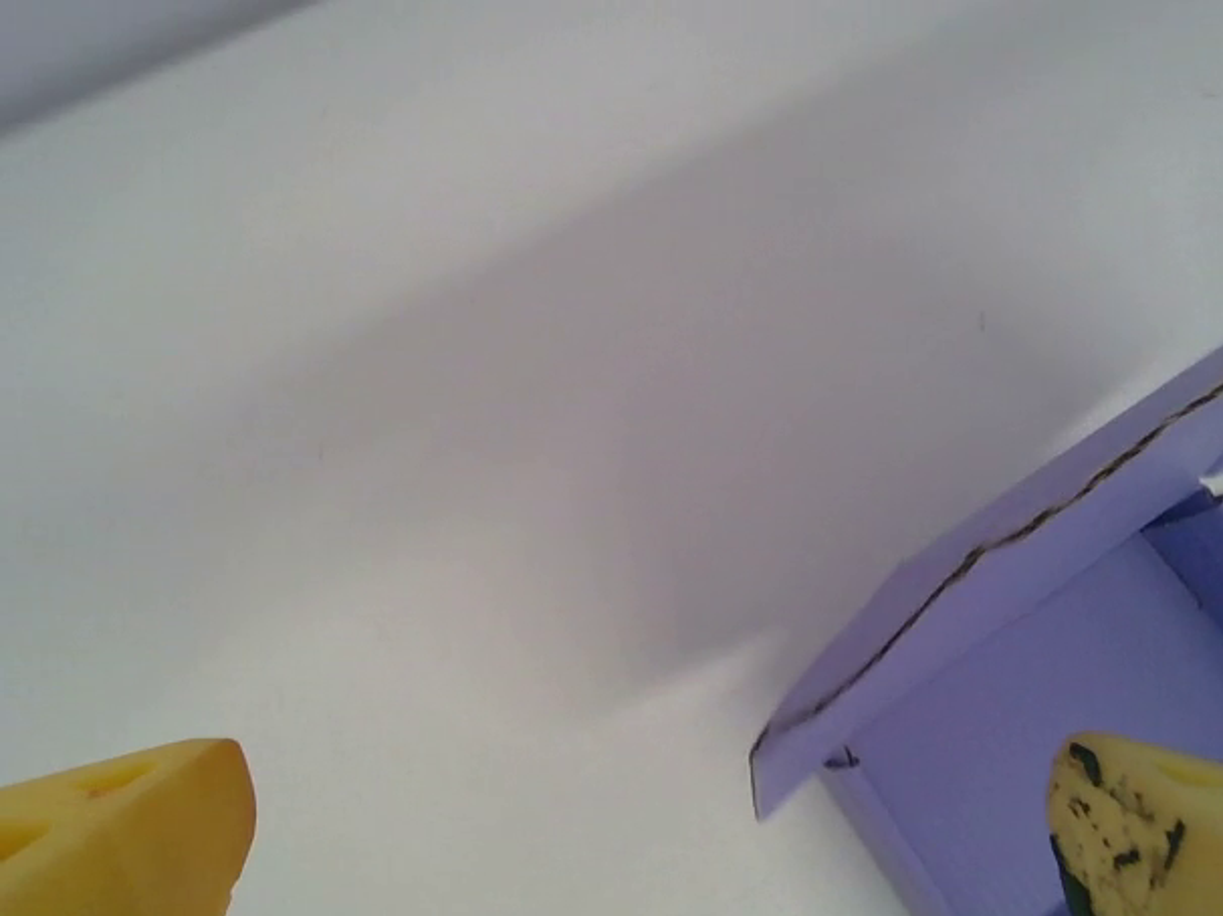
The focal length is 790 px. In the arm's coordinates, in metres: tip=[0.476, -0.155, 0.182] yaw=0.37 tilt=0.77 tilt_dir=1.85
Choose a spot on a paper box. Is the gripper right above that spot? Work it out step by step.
Paper box: pixel (1115, 600)
Going straight down, the gripper lands at: (610, 750)
Error right in the image ≈ 0.179 m
Error up in the image ≈ 0.051 m
Image right, in the arm's axes = (cos(yaw), sin(yaw)) = (cos(0.37), sin(0.37)) = (0.932, 0.362)
Image up, in the arm's axes = (-sin(yaw), cos(yaw)) = (-0.362, 0.932)
Move = error right × image right + error up × image up = 0.179 × (0.932, 0.362) + 0.051 × (-0.362, 0.932) = (0.148, 0.112) m
Goal = tip + move = (0.476, -0.155) + (0.148, 0.112) = (0.624, -0.043) m
Length of the move = √(0.148² + 0.112²) = 0.186 m
Lined up (within 0.02 m)? 0.186 ≥ 0.02, so no
